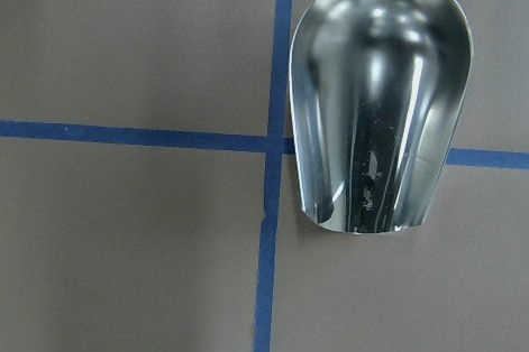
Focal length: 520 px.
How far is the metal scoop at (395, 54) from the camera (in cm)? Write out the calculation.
Real size ≈ 9.6 cm
Endpoints: (290, 54), (471, 54)
Apparent size = 471 - 290 = 181 px
Depth = focal length × real size / apparent size = 520 × 9.6 / 181 = 27.6 cm
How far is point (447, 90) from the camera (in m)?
0.280
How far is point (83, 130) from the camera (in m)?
0.313
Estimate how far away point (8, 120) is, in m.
0.313
